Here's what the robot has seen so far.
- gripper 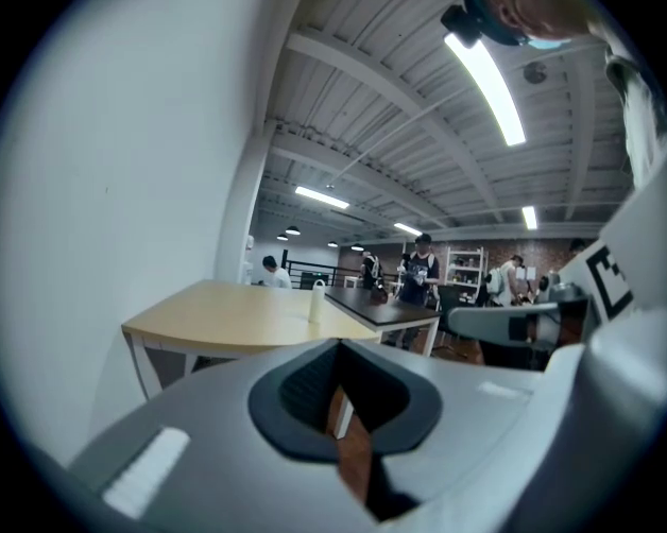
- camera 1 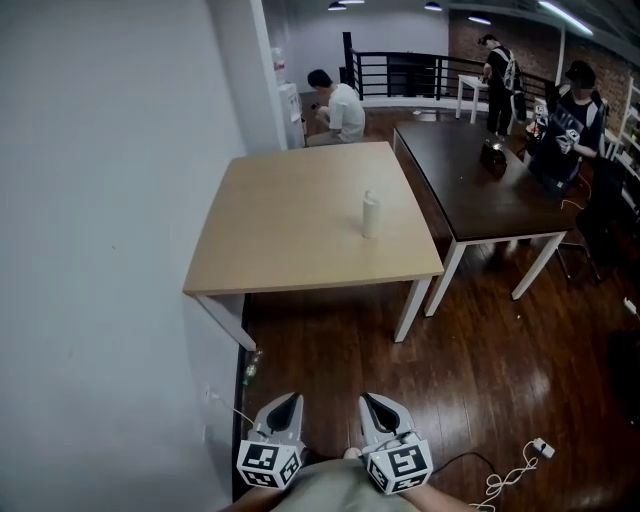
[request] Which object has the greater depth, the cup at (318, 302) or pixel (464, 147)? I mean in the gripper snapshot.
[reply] pixel (464, 147)
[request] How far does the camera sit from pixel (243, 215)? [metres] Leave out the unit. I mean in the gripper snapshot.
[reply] 1.64
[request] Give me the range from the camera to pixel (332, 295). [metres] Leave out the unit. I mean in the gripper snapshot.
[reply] 1.45
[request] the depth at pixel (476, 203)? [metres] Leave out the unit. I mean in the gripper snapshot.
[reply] 2.73
